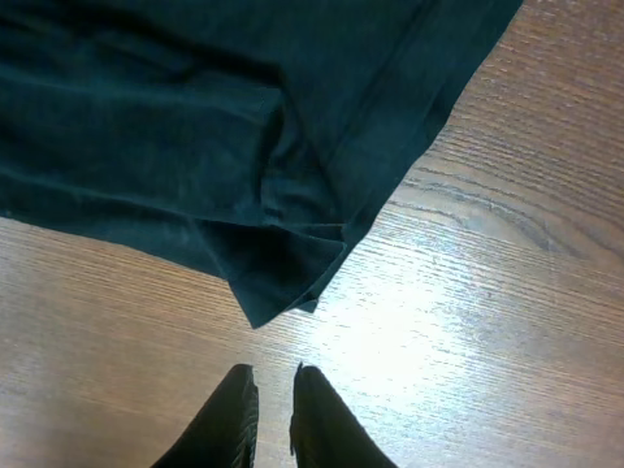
Can you confirm the jaws are lined up with the dark fabric at (x=198, y=130) to within 3 cm? Return a boolean.
false

